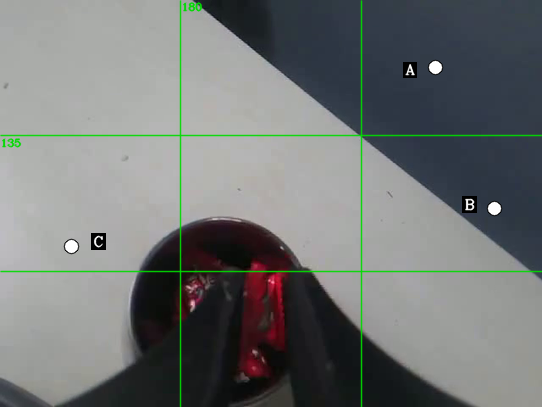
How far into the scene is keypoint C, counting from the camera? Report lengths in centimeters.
Roughly 22.0 centimetres.
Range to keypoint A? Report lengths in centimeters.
Roughly 56.1 centimetres.
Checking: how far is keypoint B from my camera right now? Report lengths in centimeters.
Roughly 61.1 centimetres.
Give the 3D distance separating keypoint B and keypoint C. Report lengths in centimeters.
Roughly 58.0 centimetres.
